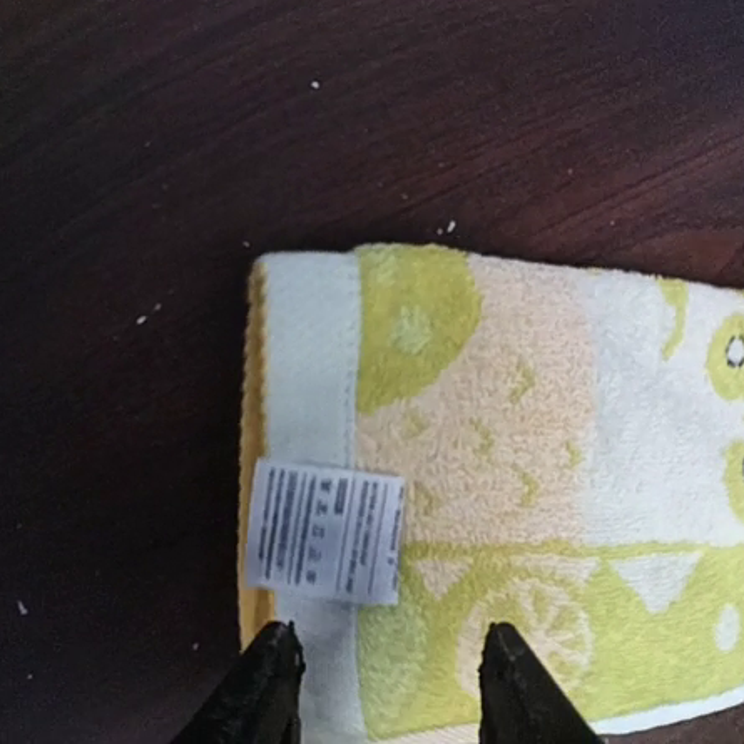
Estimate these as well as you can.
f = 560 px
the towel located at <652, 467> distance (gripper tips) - 9 cm
